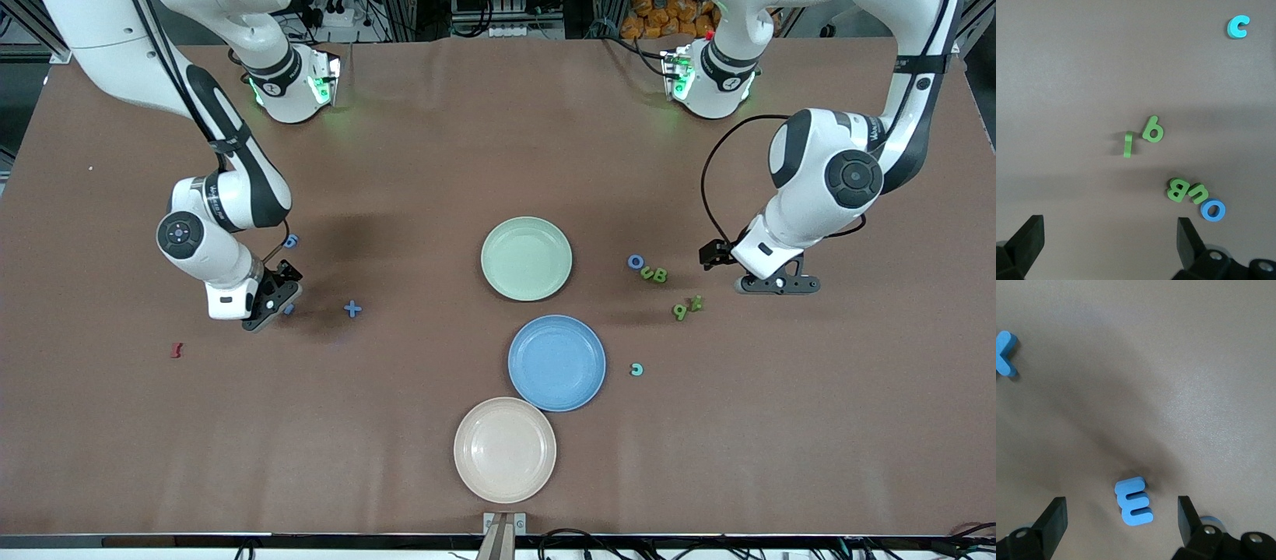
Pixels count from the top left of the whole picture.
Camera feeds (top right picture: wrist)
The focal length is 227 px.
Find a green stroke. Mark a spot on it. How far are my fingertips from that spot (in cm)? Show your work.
Where the fingertips would meet: at (1110, 228), depth ≈ 16.4 cm
Green stroke: at (1128, 145), depth ≈ 28.8 cm
Ahead = object depth − fingertip depth = 28.8 − 16.4 = 12.4 cm
Right of the fingertips ≈ 1.4 cm
Down from the fingertips ≈ -5.9 cm
Total distance = √(ahead² + right² + down²) = √(12.4² + 1.4² + (-5.9)²) = 13.8 cm
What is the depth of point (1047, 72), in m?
0.28
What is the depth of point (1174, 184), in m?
0.31
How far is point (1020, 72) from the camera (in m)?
0.28
